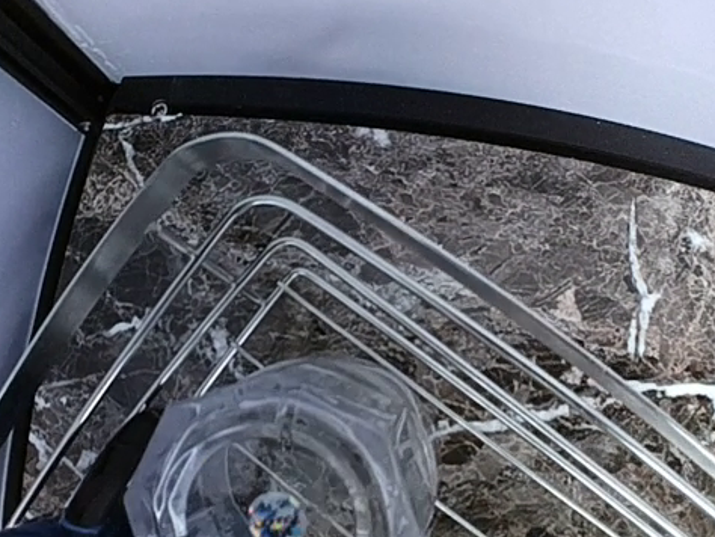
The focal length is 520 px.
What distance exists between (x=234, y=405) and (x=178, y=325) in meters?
0.135

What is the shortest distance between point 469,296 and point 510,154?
71 millimetres

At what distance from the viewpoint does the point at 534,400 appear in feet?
0.682

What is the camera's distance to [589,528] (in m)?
0.192

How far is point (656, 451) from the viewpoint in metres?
0.196

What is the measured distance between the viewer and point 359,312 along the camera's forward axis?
22.3 centimetres

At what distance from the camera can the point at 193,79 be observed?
281mm

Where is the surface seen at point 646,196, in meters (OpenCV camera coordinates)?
(0.140, -0.035, 0.223)

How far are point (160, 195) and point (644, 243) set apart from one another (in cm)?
20.7

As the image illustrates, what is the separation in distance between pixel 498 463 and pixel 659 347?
0.091 m

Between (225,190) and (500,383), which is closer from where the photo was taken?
(500,383)

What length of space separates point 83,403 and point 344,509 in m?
0.184

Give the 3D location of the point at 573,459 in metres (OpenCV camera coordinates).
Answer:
(0.094, 0.080, 0.199)

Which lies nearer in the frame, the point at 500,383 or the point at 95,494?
the point at 95,494

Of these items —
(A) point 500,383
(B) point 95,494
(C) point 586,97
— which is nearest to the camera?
(B) point 95,494

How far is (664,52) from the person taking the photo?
18.6 centimetres

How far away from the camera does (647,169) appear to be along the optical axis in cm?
23.1

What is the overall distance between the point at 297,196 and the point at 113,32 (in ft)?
0.472

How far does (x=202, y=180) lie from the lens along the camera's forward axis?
24.5 centimetres

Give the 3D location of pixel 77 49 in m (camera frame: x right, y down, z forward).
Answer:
(-0.160, -0.132, 0.254)

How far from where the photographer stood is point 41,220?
0.934ft

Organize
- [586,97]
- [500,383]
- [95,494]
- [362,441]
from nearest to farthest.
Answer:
[362,441], [95,494], [500,383], [586,97]
